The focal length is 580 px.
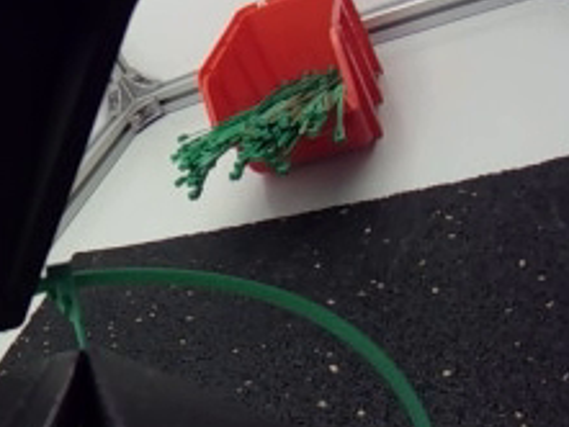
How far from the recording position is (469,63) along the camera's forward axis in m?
0.608

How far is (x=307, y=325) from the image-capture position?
15.26 inches

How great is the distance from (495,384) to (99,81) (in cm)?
27.2

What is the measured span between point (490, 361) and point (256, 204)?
0.309 m

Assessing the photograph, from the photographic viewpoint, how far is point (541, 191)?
39.1 cm

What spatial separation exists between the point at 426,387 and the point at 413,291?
76mm

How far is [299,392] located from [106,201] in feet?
1.518

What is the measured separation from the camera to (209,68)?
0.563 metres

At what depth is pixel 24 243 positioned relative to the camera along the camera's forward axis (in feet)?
0.301

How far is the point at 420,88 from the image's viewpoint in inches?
23.99

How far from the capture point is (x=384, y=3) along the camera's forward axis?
0.750 m

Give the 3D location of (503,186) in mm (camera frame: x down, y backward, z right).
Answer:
(-19, -413, 165)

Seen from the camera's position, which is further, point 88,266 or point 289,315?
point 88,266

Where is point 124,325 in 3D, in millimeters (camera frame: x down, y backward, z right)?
(94, -464, -129)

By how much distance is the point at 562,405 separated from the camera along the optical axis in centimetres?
26.4

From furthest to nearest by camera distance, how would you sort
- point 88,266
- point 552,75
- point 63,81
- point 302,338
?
1. point 88,266
2. point 552,75
3. point 302,338
4. point 63,81

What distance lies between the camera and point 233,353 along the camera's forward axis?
1.288 feet

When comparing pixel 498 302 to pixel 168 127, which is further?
pixel 168 127

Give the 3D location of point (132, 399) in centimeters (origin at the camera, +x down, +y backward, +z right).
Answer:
(2.4, -7.2, -1.9)

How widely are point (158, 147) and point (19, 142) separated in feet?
2.369

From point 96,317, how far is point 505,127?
39.9 centimetres

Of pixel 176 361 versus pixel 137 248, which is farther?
pixel 137 248

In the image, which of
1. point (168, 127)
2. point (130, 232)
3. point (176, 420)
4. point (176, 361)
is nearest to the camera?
point (176, 420)
